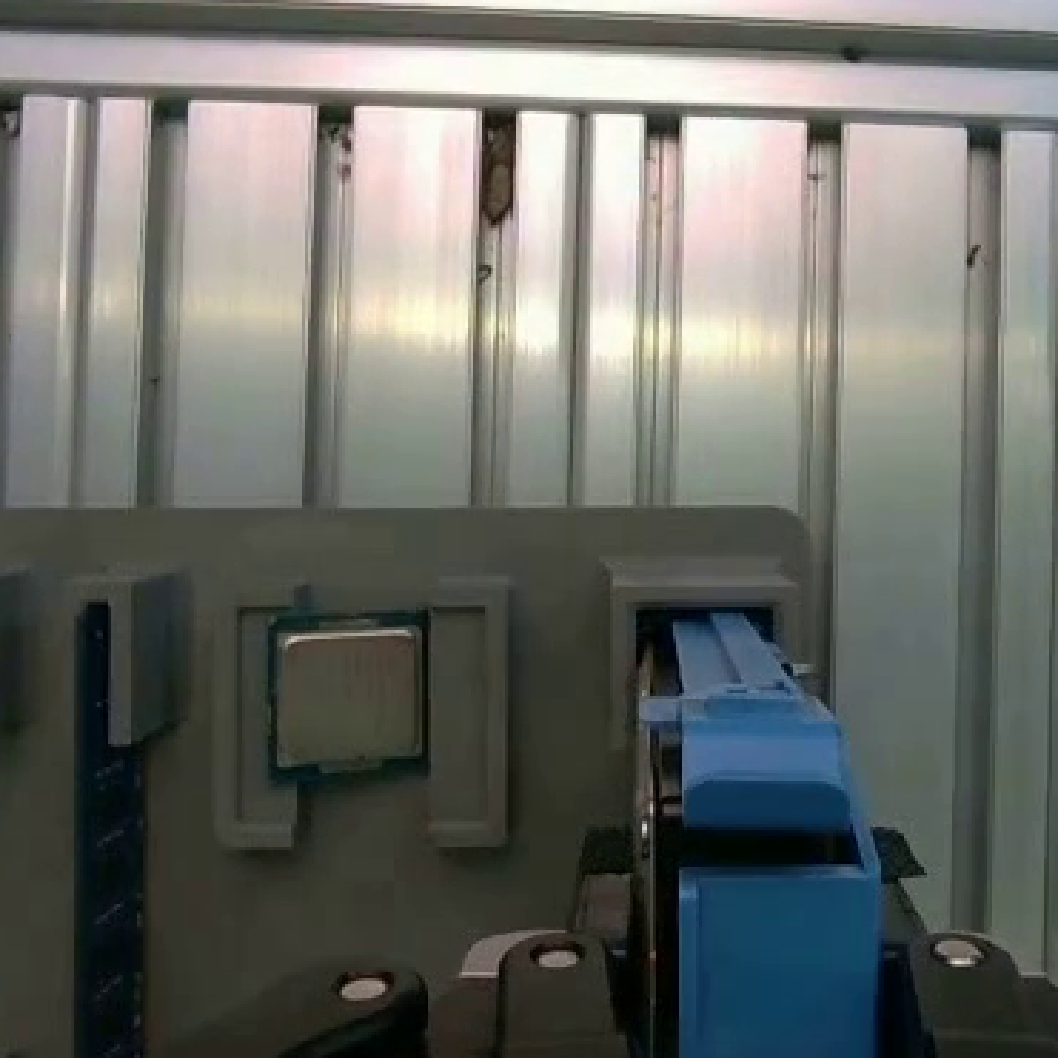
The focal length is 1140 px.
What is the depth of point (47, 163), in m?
0.27
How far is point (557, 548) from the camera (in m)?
0.26
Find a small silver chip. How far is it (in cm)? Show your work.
Location: (346, 680)
Opposite edges: (275, 697), (423, 697)
Size in the image = 423 − 275 = 148 px
Physical size ≈ 3.2 cm
Distance = focal length × physical size / size in the image = 1140 × 3.2 / 148 = 24.6 cm
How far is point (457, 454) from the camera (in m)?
0.27
